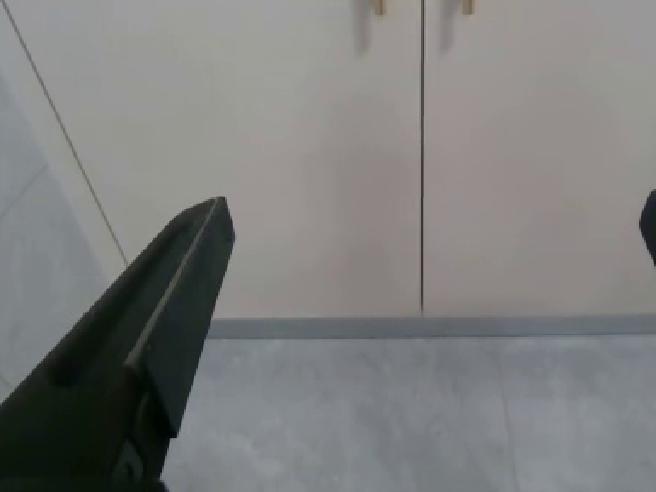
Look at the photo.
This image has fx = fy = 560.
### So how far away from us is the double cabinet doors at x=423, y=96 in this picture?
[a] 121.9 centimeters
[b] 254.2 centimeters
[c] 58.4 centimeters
[c]

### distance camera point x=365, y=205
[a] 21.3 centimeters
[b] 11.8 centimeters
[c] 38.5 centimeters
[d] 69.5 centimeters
[d]

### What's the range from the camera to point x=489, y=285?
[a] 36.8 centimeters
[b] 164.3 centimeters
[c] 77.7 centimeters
[c]

